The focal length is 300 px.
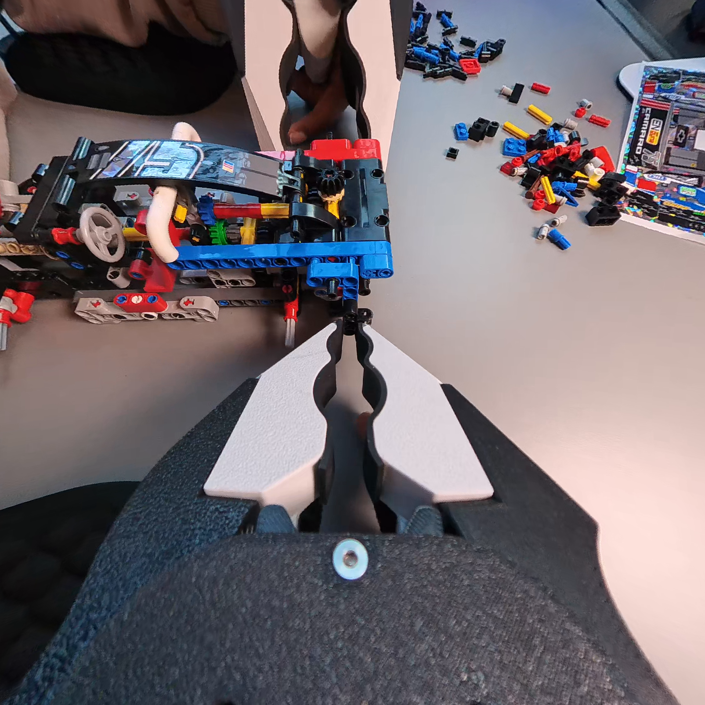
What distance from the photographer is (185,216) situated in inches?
5.44

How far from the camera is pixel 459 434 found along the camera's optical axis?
3.03 inches

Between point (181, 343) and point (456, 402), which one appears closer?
point (456, 402)

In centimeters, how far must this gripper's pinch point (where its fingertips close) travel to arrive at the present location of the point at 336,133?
18.6

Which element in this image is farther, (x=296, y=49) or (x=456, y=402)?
(x=296, y=49)

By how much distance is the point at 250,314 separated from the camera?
6.95 inches

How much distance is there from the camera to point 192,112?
24.8 cm

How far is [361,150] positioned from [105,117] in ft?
0.786

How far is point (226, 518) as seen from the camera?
0.059 meters

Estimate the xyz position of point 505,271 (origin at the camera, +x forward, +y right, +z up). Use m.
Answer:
(0.191, 0.099, 0.052)

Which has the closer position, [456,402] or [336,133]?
[456,402]

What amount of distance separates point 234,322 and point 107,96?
9.33 inches

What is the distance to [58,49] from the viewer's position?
0.797 ft

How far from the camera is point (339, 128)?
242 mm

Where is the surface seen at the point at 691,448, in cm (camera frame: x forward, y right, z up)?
(15.0, 17.2, -4.9)

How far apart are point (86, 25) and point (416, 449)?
39.4 centimetres

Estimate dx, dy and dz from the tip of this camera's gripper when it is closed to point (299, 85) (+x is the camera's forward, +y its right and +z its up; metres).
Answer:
(0.066, -0.039, 0.183)

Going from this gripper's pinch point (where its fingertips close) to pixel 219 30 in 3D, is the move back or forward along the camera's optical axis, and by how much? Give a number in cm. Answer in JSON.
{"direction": "forward", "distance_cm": 7.8}

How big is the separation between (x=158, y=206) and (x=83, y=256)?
52 millimetres

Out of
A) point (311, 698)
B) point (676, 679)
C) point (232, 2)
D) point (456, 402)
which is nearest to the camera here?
point (311, 698)

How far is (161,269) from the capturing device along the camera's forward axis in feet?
0.501

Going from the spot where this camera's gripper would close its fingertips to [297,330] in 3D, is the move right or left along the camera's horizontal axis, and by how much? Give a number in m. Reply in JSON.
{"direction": "left", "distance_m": 0.032}

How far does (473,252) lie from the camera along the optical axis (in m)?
0.196

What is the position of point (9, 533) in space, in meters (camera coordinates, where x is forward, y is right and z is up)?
(0.116, -0.135, -0.071)

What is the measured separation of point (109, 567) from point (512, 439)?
15.9 centimetres

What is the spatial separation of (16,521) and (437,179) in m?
0.299

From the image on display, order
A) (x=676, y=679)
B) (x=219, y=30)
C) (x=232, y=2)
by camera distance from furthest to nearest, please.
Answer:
1. (x=219, y=30)
2. (x=232, y=2)
3. (x=676, y=679)
